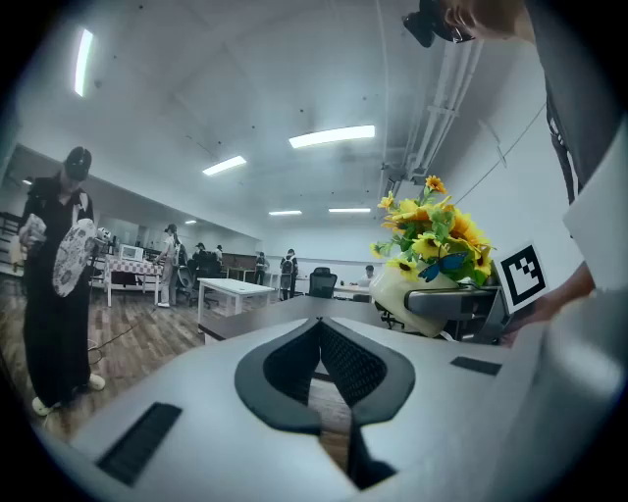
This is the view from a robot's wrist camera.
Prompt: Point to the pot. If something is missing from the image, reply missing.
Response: (400, 293)

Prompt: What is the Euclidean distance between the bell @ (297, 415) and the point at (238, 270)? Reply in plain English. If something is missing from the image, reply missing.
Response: missing

